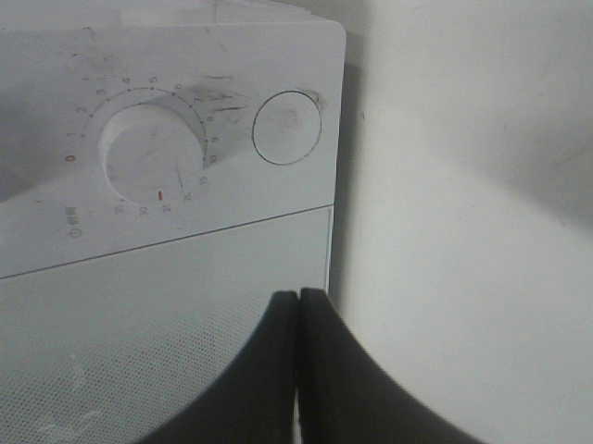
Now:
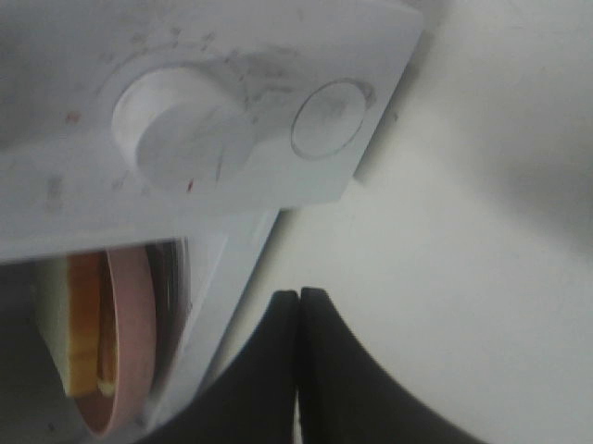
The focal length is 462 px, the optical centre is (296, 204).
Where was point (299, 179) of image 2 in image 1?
[281, 184]
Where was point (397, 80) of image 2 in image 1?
[340, 82]
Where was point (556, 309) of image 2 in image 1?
[516, 243]
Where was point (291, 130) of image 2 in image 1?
[253, 143]
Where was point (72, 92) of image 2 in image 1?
[64, 138]
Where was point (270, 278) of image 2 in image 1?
hidden
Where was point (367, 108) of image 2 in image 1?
[321, 112]
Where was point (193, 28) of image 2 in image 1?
[137, 76]
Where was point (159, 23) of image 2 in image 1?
[111, 78]
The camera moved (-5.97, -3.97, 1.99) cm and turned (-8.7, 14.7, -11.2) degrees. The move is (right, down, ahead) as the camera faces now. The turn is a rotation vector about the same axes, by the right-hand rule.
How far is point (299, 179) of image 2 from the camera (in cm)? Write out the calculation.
Same point in image 1: (281, 184)
Lens distortion: small
Corrected for the turn = (281, 184) rotated by (8.7, -14.7, 11.2) degrees = (169, 96)
Parallax in x = 169 - 299 = -130 px
Pixels from centre = 169 - 296 = -127 px
Depth = (focal length · move right - pixels from centre · move ahead) / parallax = (462 · (-5.97) - (-127) · 1.99) / (-130) = (-2758.14 - (-252.73)) / (-130) = -2505.41 / (-130) = 19.3 cm
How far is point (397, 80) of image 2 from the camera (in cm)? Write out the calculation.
Same point in image 1: (340, 82)
Lens distortion: small
Corrected for the turn = (340, 82) rotated by (8.7, -14.7, 11.2) degrees = (252, 3)
Parallax in x = 252 - 397 = -145 px
Pixels from centre = 252 - 296 = -44 px
Depth = (focal length · move right - pixels from centre · move ahead) / parallax = (462 · (-5.97) - (-44) · 1.99) / (-145) = (-2758.14 - (-87.56)) / (-145) = -2670.58 / (-145) = 18.4 cm
